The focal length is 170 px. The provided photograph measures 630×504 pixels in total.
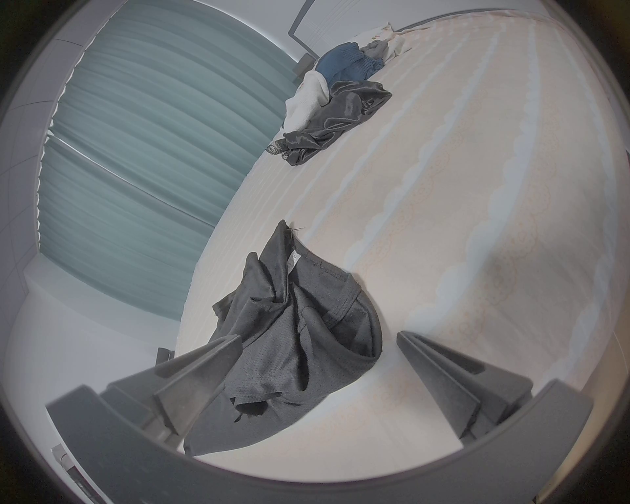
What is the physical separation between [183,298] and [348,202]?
2493mm

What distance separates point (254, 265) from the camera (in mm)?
234

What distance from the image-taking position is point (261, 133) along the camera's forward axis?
1264 millimetres

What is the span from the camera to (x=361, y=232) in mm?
144

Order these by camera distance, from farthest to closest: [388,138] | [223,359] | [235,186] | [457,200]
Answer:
1. [235,186]
2. [388,138]
3. [457,200]
4. [223,359]

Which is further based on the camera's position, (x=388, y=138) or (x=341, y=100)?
(x=341, y=100)

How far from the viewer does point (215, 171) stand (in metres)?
1.288

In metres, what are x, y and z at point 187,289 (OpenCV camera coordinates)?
(-1.579, 0.462, 1.788)

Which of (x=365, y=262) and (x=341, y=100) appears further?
(x=341, y=100)

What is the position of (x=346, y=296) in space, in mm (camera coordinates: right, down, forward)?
(23, 32, 119)

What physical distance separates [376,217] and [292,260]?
10.6 cm

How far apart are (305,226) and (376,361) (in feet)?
0.551

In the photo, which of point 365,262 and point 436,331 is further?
point 365,262

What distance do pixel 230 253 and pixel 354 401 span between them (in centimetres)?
47.5

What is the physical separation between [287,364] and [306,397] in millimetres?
30

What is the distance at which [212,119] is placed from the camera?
1.044 m

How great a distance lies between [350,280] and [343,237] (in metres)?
0.050

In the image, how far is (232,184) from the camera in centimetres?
140.6

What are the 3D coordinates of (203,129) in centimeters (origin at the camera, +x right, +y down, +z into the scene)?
(-92.1, -101.1, 105.9)

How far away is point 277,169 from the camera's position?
0.468 m

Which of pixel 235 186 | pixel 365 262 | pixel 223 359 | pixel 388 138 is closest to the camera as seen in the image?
pixel 223 359

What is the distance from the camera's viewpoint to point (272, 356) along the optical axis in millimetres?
132

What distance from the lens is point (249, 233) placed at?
0.387m
